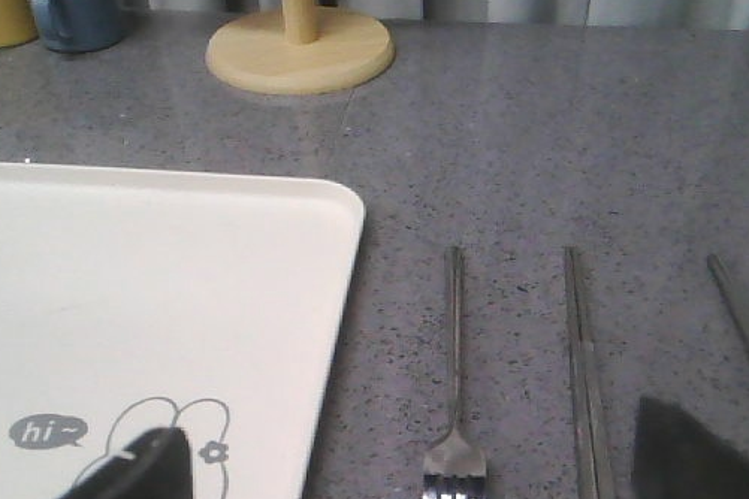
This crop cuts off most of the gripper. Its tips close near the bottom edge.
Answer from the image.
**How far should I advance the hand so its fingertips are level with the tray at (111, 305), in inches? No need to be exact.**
Around 9 inches forward.

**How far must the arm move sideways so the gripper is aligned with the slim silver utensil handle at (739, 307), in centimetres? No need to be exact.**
Best guess: 16 centimetres to the right.

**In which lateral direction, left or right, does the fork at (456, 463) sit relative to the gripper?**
Right.

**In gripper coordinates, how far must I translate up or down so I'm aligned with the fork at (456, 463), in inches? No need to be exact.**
Go 4 inches down.

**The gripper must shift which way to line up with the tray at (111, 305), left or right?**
That's left.

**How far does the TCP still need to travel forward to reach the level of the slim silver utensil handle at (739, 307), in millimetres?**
Close to 239 millimetres.

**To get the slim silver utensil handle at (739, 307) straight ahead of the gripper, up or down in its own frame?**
Go down.

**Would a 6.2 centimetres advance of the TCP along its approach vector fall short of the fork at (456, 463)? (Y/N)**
Y

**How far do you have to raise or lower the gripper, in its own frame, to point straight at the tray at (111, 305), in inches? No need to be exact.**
The gripper should go 3 inches down.

